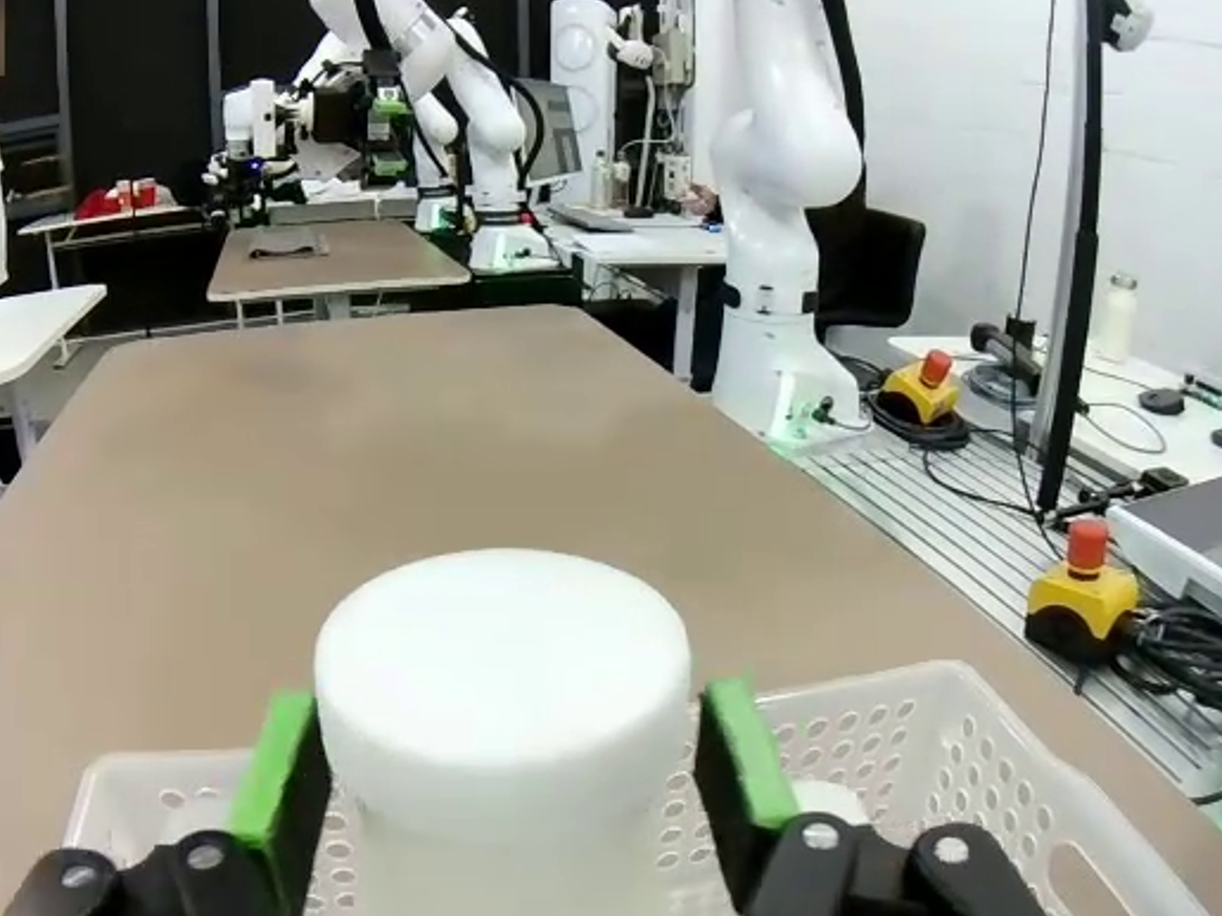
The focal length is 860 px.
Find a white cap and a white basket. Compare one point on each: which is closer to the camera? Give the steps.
White cap: pixel (501, 689), depth ≈ 11.0 cm
White basket: pixel (933, 753), depth ≈ 26.9 cm
Compare the depths: 11.0 < 26.9
Answer: white cap
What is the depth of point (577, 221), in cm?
249.1
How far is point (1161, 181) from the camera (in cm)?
203.7
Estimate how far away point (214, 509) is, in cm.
55.4
